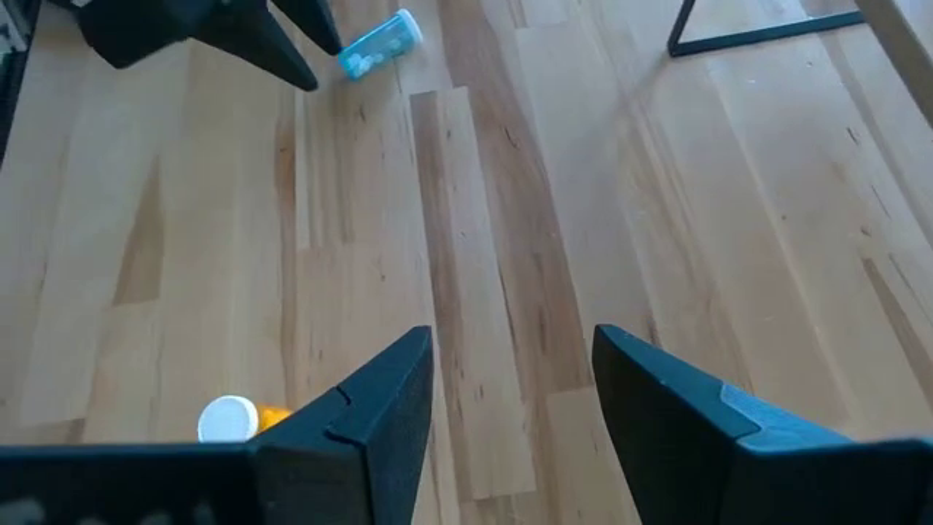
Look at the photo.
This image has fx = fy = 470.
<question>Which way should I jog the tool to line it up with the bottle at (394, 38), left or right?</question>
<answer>Confirmed: left.</answer>
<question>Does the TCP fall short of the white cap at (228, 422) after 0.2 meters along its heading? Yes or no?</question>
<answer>no</answer>
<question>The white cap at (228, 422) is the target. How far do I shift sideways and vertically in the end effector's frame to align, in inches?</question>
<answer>The gripper should go 5.0 inches left and 3.6 inches down.</answer>
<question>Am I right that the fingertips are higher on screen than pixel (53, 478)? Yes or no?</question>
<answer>Yes.</answer>
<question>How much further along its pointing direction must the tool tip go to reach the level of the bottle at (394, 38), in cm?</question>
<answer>29.7 centimeters along the approach axis.</answer>
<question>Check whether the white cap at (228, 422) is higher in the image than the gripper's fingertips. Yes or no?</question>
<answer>No.</answer>
